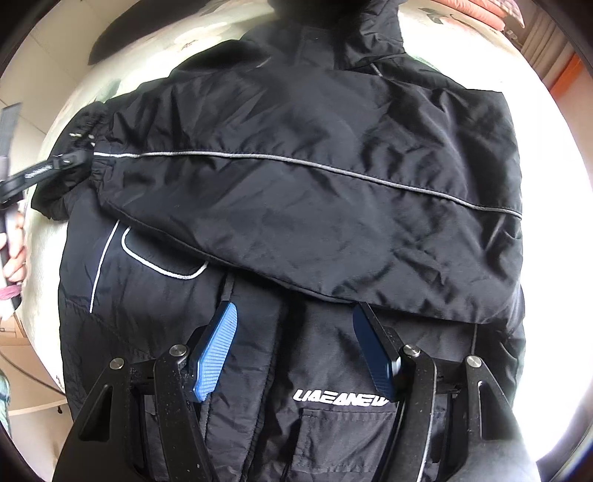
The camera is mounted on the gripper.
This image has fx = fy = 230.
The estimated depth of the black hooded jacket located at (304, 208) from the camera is 150 mm.
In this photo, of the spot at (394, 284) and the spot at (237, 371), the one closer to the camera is the spot at (394, 284).
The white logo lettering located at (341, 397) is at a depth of 145 mm.
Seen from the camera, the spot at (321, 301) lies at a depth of 157 mm.
